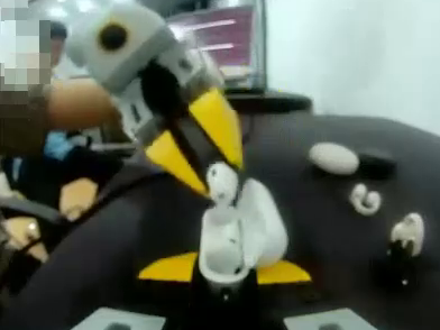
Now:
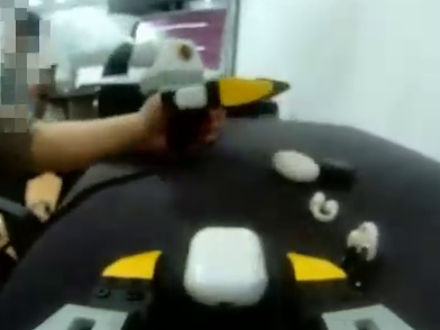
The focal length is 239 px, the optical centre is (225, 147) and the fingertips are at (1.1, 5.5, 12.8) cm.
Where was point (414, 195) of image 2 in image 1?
out of view
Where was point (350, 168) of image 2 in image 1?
[391, 159]
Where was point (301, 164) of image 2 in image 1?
[339, 157]
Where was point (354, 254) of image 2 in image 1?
[399, 248]
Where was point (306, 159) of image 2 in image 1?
[344, 152]
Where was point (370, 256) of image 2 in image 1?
[416, 251]
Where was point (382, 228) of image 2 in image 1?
[427, 220]
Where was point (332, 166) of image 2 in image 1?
[372, 158]
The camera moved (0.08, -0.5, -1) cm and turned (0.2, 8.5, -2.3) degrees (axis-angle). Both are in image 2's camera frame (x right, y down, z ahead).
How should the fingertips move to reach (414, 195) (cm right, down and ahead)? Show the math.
Match in image 1: out of view, so can't triangulate
Estimated depth: about 23.6 cm
Right of the camera: about 24.9 cm
Down from the camera: about 6.4 cm
From the fingertips = (right, down, depth) - fingertips = (24.9, 6.4, 23.6) - (1.1, 5.5, 12.8) = (23.8, 0.9, 10.8) cm
Would the fingertips close on that exact spot? no
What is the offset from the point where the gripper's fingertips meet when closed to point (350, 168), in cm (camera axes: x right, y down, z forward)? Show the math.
Match in image 1: (391, 159)
Lens distortion: too large to triangulate
Estimated depth: about 27.5 cm
Right of the camera: about 16.1 cm
Down from the camera: about 2.7 cm
From the fingertips = (right, down, depth) - fingertips = (16.1, 2.7, 27.5) - (1.1, 5.5, 12.8) = (15.0, -2.8, 14.7) cm
Would the fingertips close on that exact spot? no
